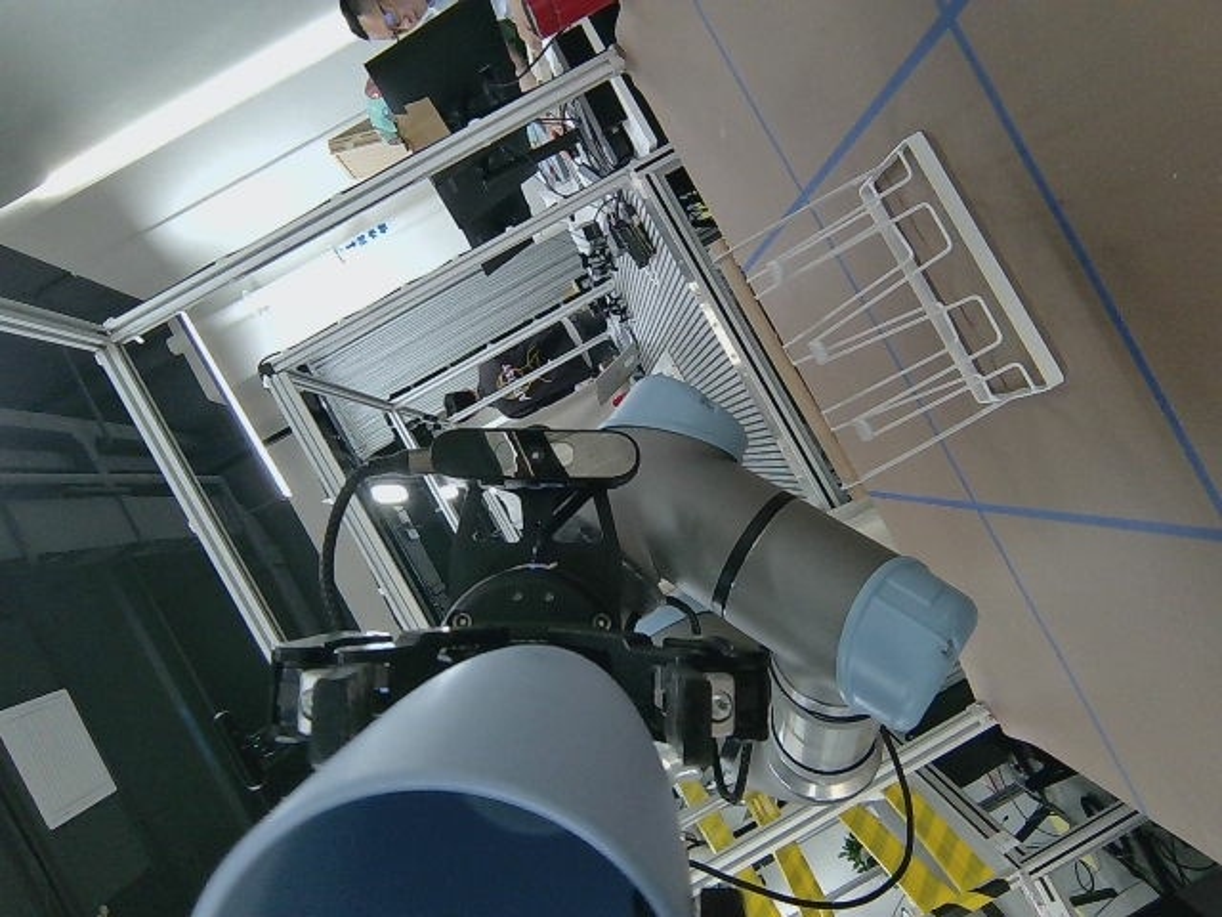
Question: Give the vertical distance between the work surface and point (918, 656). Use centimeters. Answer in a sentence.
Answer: Point (918, 656) is 26 cm above the work surface.

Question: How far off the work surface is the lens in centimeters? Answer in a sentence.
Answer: The camera is 35 cm above the work surface.

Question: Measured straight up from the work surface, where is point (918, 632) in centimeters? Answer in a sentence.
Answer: Relative to the work surface, the height of point (918, 632) is 25 cm.

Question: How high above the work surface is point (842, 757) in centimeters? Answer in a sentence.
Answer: Point (842, 757) is 31 cm above the work surface.

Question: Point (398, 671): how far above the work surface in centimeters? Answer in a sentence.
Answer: Relative to the work surface, the height of point (398, 671) is 43 cm.

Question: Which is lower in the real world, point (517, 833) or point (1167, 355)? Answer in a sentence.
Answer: The one that's lower is point (1167, 355).

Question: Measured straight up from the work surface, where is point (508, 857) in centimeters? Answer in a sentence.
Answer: Point (508, 857) is 41 cm above the work surface.

